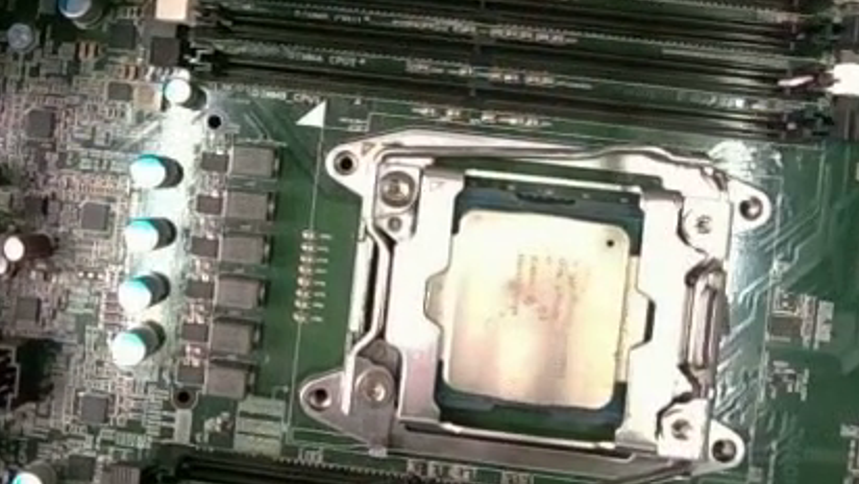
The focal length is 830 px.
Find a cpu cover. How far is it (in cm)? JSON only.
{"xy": [386, 334], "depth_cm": 18.9}
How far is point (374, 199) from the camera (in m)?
0.19
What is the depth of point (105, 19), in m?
0.20
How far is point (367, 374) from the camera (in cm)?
18.8
